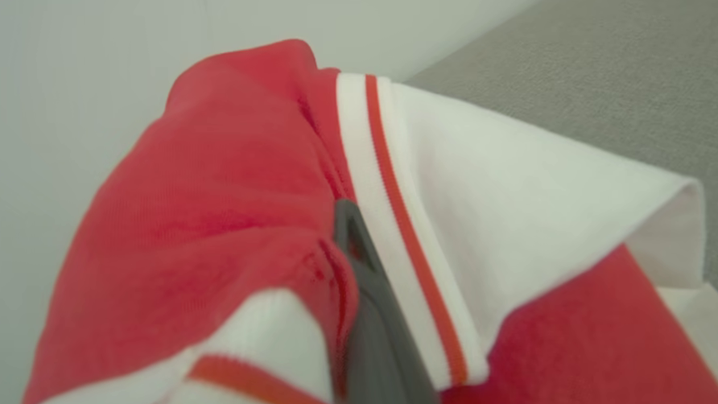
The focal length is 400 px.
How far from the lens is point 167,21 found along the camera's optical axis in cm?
27.4

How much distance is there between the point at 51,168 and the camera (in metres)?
0.271

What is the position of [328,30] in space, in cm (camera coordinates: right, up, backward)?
(-2.7, 15.3, -35.7)

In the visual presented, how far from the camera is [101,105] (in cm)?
27.3

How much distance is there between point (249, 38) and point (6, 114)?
182 mm

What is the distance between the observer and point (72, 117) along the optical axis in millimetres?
264

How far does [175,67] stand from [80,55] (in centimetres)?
6.6

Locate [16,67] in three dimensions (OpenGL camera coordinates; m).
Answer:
(-0.218, 0.087, -0.227)

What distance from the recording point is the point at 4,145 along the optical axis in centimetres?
24.4

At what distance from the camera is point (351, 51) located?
0.383 m

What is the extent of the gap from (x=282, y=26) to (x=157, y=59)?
107 mm

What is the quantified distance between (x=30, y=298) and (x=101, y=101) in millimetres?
190

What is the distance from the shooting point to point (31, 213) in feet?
0.916

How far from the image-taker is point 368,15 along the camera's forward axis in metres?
0.374

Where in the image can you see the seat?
(679, 32)
